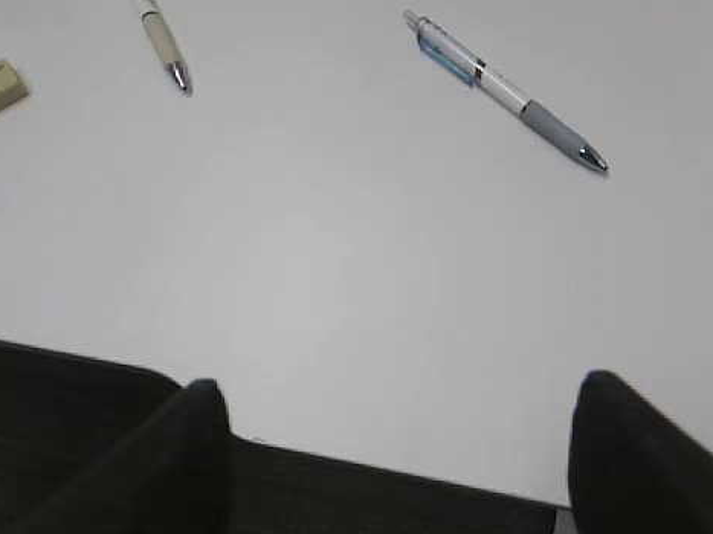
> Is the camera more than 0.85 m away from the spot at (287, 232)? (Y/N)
N
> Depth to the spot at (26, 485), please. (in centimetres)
Roughly 112.1 cm
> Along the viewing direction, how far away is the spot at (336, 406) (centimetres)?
Roughly 35.8 cm
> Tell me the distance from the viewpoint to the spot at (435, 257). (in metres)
Roughly 0.380 m
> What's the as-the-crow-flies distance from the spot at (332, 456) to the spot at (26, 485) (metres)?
Roughly 0.927 m
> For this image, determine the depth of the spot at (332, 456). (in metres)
Roughly 0.350 m
